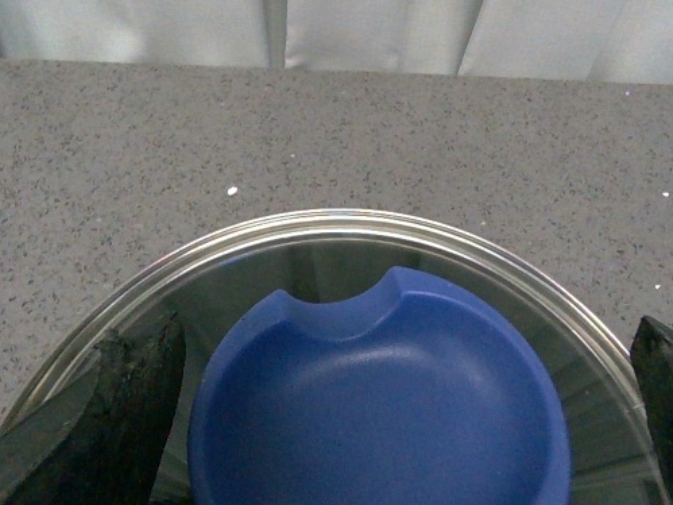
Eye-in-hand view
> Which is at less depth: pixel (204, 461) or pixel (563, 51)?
pixel (204, 461)
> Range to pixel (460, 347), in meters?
0.090 m
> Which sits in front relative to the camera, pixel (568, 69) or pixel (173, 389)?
pixel (173, 389)
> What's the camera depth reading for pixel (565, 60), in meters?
0.372 m
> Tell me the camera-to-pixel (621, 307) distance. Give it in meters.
0.266 m
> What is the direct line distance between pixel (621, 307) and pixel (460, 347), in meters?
0.215 m
